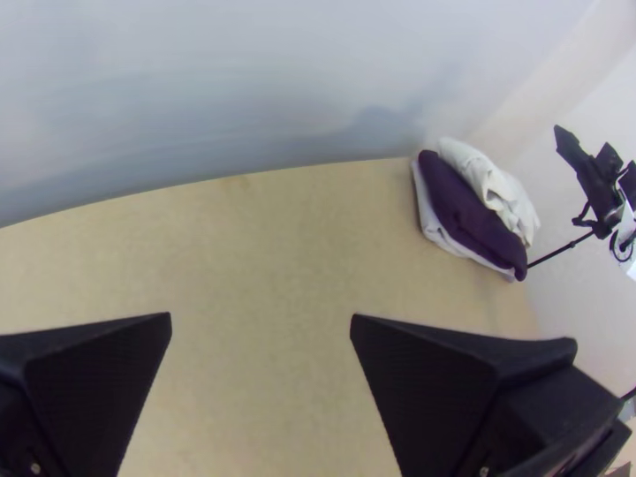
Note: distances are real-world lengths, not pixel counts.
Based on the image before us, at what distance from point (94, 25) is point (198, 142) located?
28.1 cm

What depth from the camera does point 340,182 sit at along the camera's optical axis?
48.1cm

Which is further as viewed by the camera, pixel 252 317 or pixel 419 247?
pixel 419 247

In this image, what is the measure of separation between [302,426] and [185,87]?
0.463m

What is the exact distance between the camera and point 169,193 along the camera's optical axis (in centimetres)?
34.9

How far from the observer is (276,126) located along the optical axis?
530 mm

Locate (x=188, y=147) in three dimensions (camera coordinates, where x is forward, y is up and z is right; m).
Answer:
(0.471, 0.158, -0.216)

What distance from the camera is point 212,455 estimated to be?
9.74 inches

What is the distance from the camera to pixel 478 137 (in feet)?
3.223

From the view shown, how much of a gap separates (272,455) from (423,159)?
495 mm

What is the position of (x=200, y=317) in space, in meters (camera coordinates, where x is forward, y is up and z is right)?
(0.306, -0.087, -0.126)

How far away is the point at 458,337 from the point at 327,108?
547mm

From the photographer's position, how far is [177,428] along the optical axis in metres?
0.245

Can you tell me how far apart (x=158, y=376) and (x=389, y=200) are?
1.423 ft

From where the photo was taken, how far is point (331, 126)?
1.978 feet

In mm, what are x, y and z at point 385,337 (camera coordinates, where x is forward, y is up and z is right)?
(89, -30, 22)

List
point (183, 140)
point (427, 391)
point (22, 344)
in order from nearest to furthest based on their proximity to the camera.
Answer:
point (22, 344) → point (427, 391) → point (183, 140)

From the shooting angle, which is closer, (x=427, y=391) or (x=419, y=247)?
(x=427, y=391)

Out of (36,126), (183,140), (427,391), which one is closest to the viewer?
(427,391)

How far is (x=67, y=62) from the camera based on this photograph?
0.714 feet

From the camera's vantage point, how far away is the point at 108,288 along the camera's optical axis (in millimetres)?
271

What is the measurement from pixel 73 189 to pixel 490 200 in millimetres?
716

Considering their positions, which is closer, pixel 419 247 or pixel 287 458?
pixel 287 458
